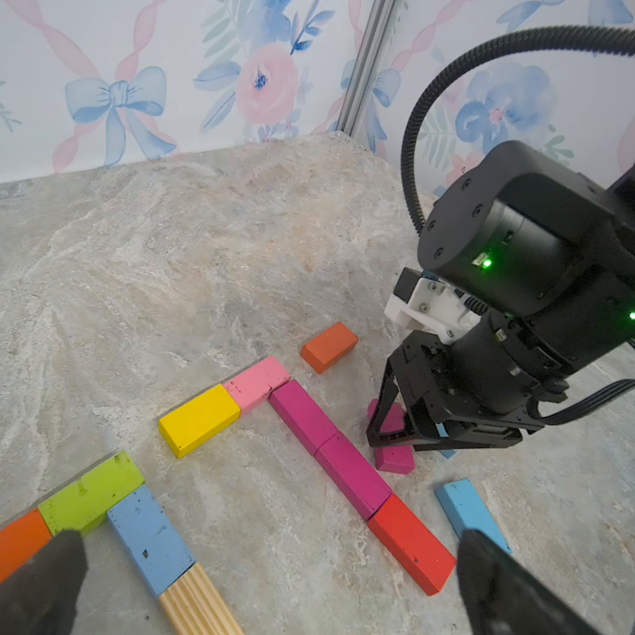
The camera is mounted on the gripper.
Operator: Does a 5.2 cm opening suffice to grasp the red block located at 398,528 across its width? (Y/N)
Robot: Y
